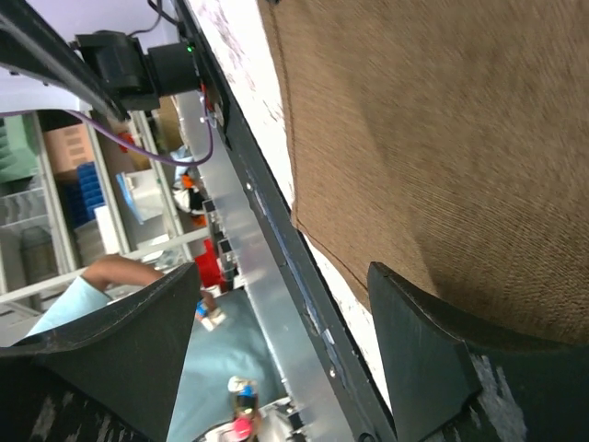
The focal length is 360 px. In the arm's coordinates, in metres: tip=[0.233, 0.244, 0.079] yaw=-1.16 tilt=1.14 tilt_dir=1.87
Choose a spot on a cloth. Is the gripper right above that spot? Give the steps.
Cloth: pixel (436, 114)
Spot straight below the gripper: (406, 223)
Gap right in the picture ≈ 0.001 m
Gap up in the picture ≈ 0.056 m
Picture right, in the arm's axes = (cos(yaw), sin(yaw)) = (cos(-1.16), sin(-1.16)) = (0.399, -0.917)
Picture up, in the arm's axes = (-sin(yaw), cos(yaw)) = (0.917, 0.399)
Move = gap right · picture right + gap up · picture up = 0.001 · (0.399, -0.917) + 0.056 · (0.917, 0.399) = (0.052, 0.021) m
New position = tip + move = (0.233, 0.244) + (0.052, 0.021) = (0.285, 0.265) m
Distance to move = √(0.052² + 0.021²) = 0.056 m
Lined up (within 0.02 m)? 0.056 ≥ 0.02, so no
